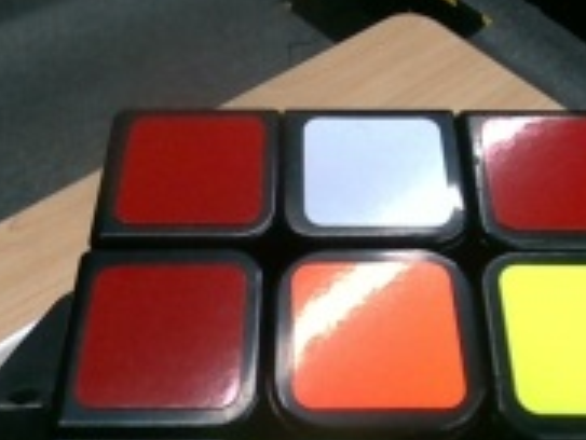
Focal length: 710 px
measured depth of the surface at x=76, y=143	1.32 m.
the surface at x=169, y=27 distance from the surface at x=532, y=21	0.84 m.
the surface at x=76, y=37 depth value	1.52 m.
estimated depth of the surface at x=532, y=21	1.70 m.
